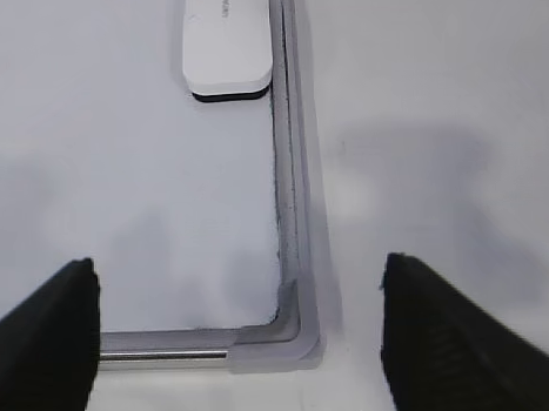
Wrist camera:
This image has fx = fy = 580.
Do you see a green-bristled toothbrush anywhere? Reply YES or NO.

NO

what depth is point (436, 408) at
No need to be exact.

10 cm

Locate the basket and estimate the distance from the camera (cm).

not in frame

Give the pixel coordinates of an eraser.

(227, 29)

distance from camera to point (369, 105)? No need to be exact.

40 cm

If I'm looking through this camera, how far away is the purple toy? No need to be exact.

not visible

